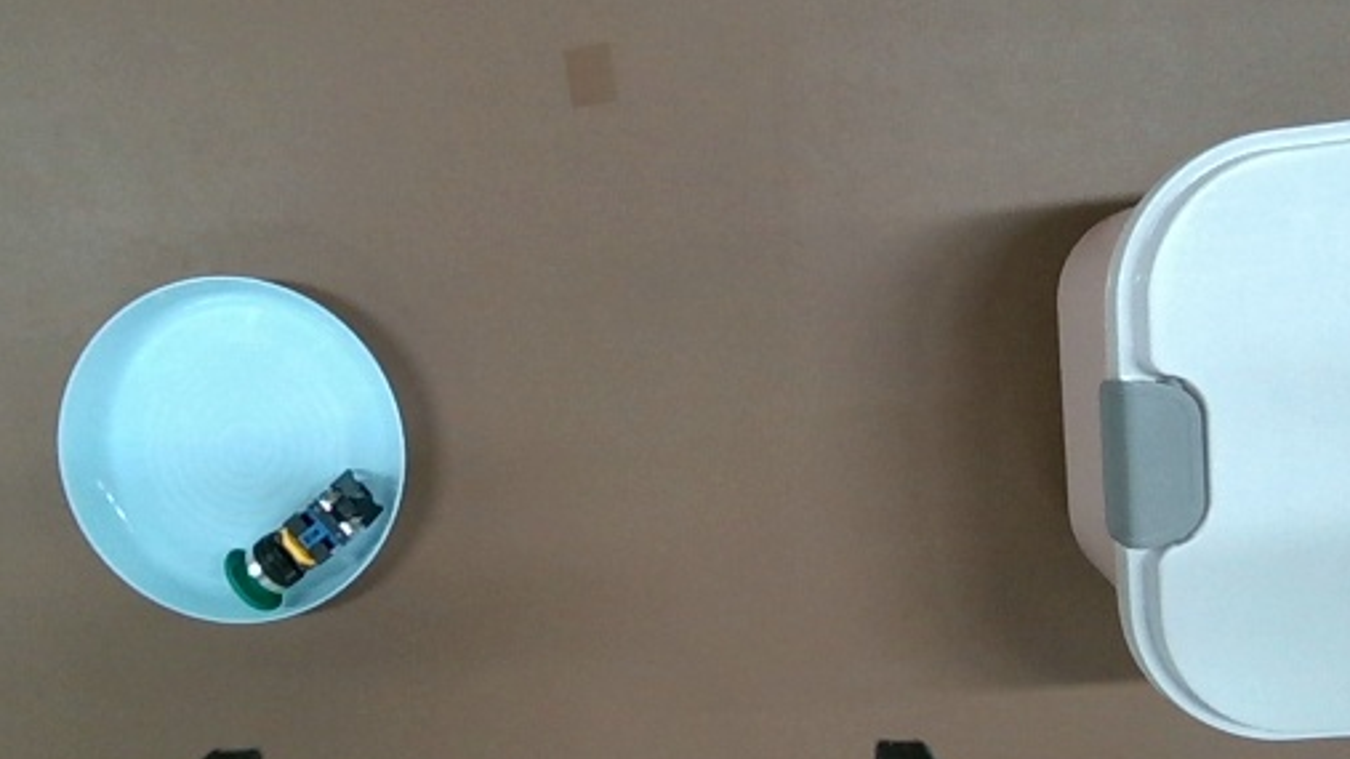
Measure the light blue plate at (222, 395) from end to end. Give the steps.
True size: about 18.5 cm
Edge pixels: (59, 450), (403, 450)
Size in pixels = 403 - 59 = 344 px
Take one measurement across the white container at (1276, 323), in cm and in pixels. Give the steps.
True size: about 23.0 cm
Edge pixels: (1272, 134), (1272, 736)
Size in pixels = 736 - 134 = 602 px
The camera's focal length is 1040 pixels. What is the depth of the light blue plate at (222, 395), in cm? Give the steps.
Distance = focal length * true size / size in pixels = 1040 * 18.5 / 344 = 55.9 cm
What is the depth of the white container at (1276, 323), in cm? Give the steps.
Distance = focal length * true size / size in pixels = 1040 * 23.0 / 602 = 39.7 cm
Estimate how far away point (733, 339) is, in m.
0.541
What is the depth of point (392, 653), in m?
0.566
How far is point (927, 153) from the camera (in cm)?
52.8
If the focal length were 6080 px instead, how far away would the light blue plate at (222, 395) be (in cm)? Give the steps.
Distance = focal length * true size / size in pixels = 6080 * 18.5 / 344 = 327.0 cm
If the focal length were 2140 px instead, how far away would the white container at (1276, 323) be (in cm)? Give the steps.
Distance = focal length * true size / size in pixels = 2140 * 23.0 / 602 = 81.8 cm
